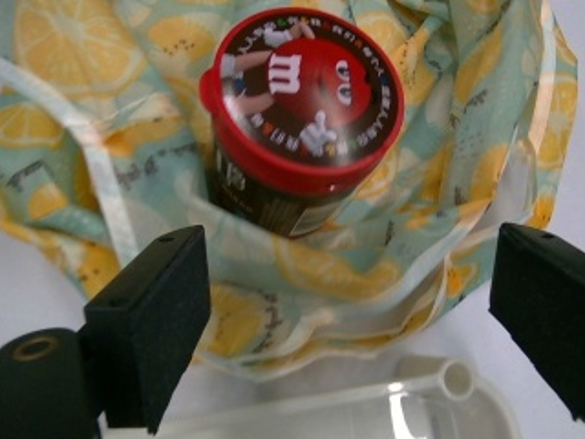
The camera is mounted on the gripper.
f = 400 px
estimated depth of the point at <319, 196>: 13.1 centimeters.
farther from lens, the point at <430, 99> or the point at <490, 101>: The point at <430, 99>.
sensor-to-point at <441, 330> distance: 19.8 centimeters.
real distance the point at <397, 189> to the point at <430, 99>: 6.6 centimeters.
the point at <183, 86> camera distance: 19.0 centimeters.
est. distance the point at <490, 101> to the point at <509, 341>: 12.6 centimeters.
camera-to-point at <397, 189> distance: 19.1 centimeters.
